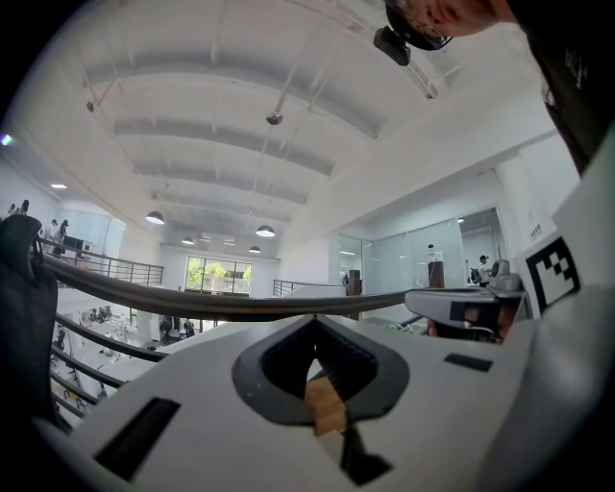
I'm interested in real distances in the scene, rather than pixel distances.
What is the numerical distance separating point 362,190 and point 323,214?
4.416ft

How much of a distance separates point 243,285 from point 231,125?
5821 millimetres

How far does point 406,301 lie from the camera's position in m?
0.144

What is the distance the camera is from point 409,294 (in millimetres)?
143

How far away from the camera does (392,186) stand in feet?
6.331

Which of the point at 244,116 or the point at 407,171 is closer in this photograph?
the point at 407,171

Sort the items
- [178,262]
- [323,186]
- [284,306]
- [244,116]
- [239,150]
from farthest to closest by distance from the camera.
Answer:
[178,262], [323,186], [239,150], [244,116], [284,306]

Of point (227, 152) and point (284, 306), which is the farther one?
point (227, 152)

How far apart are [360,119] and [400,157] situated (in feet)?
3.438

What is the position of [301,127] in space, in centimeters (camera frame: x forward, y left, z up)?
(235.3, 18.9, 227.4)

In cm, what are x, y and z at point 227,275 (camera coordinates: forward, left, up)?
(577.4, 366.8, -134.6)

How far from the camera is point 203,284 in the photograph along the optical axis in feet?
17.481

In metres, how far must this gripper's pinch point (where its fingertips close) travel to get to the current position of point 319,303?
0.472

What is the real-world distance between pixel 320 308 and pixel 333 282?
330.7 cm

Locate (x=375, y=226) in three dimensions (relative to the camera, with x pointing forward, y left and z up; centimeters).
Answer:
(445.6, -207.9, 59.7)

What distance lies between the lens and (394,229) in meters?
3.875

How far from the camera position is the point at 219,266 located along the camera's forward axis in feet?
18.746

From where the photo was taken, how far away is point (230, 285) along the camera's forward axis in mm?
5747

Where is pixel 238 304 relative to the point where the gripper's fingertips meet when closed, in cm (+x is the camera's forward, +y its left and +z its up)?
(30.6, 23.8, -13.7)

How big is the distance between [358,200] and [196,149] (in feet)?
12.815

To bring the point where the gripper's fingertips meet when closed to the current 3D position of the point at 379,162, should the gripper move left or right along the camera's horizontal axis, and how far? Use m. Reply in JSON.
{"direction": "right", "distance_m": 1.185}

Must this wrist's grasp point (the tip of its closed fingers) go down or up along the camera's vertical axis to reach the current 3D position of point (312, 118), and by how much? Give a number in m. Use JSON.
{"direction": "up", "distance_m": 2.357}

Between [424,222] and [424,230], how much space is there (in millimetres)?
195

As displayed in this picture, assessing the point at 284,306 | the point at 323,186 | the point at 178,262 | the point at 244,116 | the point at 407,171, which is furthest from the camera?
the point at 178,262

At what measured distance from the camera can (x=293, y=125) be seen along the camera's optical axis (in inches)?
91.26

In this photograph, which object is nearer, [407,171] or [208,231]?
[407,171]

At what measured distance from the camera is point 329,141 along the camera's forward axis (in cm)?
267.4
